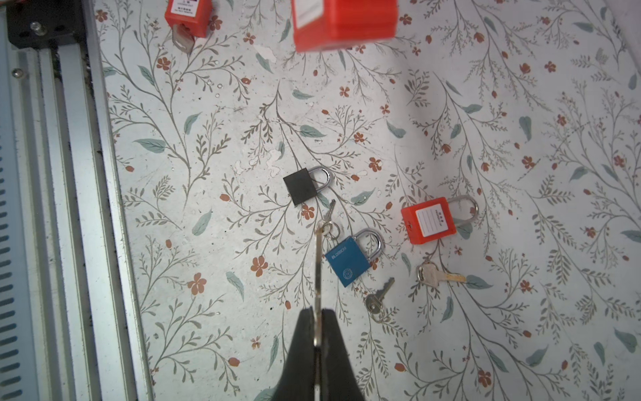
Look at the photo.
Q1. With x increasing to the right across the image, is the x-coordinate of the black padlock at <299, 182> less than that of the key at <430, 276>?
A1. Yes

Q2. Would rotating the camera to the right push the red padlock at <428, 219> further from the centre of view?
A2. No

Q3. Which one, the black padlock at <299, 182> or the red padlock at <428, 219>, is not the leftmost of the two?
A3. The red padlock

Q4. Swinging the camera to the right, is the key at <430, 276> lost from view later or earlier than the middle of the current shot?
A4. Later

